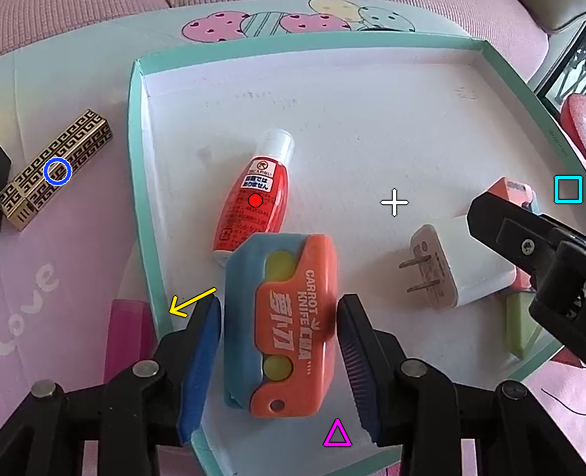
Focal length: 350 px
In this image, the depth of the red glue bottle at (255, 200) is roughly 6.0 inches.
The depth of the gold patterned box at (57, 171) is 6.1 inches.
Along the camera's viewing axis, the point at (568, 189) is 8.3 inches out.
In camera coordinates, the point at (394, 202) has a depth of 7.3 inches.
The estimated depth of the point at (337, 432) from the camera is 5.3 inches.
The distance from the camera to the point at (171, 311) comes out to 5.7 inches.
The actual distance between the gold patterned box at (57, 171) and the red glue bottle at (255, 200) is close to 4.4 inches.
